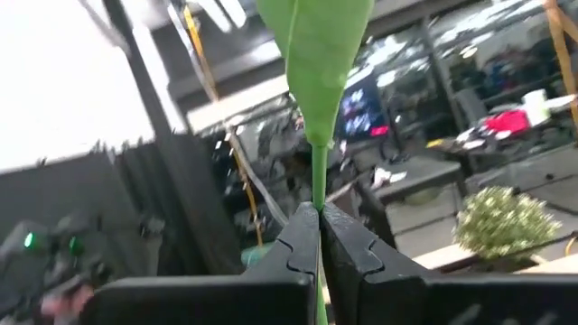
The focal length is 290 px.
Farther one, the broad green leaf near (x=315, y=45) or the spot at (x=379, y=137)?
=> the spot at (x=379, y=137)
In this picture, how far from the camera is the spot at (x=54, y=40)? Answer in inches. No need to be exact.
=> 99 inches
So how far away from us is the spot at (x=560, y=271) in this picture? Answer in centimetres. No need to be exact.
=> 45 centimetres
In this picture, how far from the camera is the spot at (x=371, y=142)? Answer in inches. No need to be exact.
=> 54 inches
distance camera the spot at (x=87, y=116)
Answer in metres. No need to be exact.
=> 2.50 metres
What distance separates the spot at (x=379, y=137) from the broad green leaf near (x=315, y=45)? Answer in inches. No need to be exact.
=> 49 inches
